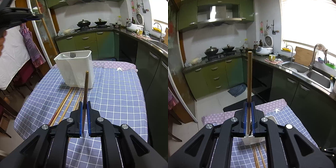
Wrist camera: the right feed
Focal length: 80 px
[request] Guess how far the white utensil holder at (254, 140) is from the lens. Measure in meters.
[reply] about 0.278m
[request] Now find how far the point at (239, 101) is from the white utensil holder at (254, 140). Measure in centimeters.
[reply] about 133.5cm
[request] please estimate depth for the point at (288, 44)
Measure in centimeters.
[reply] about 125.5cm
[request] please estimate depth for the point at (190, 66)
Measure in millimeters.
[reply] about 1229mm
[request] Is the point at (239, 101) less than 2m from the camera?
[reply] yes
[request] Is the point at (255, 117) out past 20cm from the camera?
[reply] no
